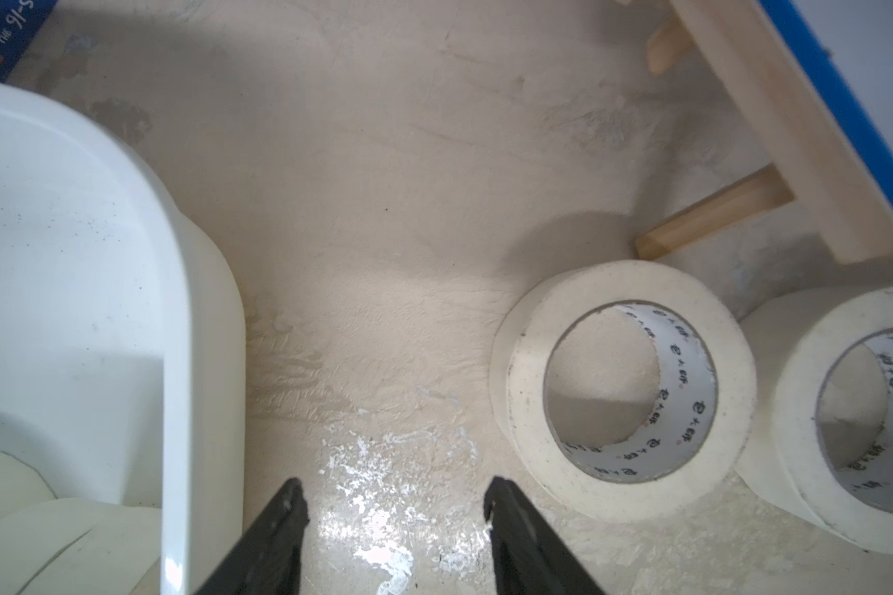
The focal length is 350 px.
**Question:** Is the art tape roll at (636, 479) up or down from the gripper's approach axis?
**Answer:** The gripper should go down.

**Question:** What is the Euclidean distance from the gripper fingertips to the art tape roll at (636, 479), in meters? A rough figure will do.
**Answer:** I'd put it at 0.14 m.

